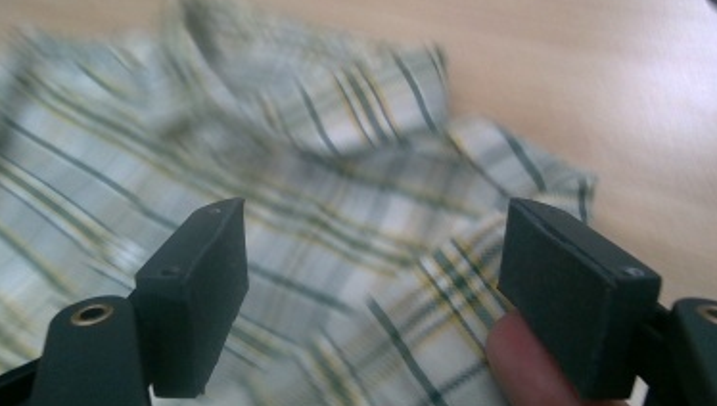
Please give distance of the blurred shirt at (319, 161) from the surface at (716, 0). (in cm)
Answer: I'd say 17.0 cm.
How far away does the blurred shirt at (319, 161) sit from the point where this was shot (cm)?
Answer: 15.1 cm from the camera.
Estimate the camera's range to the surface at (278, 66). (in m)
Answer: Roughly 0.192 m from the viewpoint.
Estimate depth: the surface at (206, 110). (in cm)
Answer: 17.3 cm, roughly.
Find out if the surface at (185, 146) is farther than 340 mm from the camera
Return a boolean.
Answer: False
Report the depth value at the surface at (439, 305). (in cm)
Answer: Looks like 12.2 cm.
